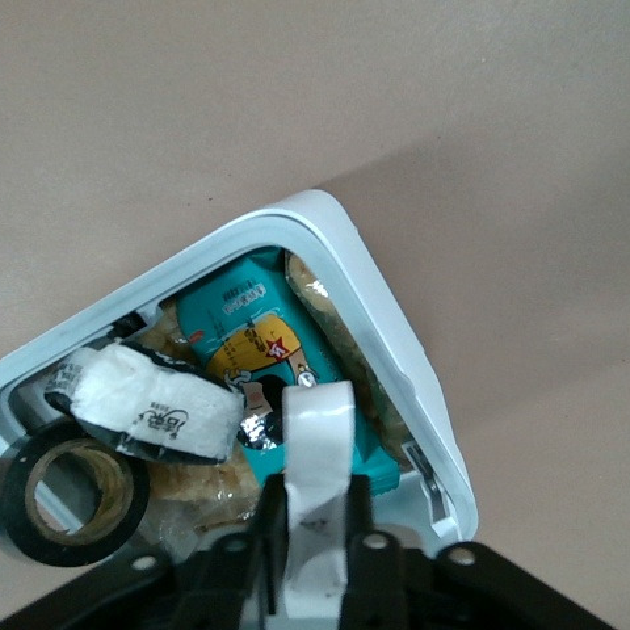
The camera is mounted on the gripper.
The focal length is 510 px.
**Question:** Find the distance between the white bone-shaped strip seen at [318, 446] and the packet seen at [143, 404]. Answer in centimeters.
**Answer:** around 6.7 centimeters

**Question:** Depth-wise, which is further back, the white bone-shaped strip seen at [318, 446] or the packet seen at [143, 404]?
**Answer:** the packet

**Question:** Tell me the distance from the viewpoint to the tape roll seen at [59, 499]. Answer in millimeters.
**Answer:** around 197 millimeters

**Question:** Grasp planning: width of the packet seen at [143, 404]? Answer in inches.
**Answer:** around 1.4 inches

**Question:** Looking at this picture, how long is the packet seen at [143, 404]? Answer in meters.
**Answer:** around 0.065 meters

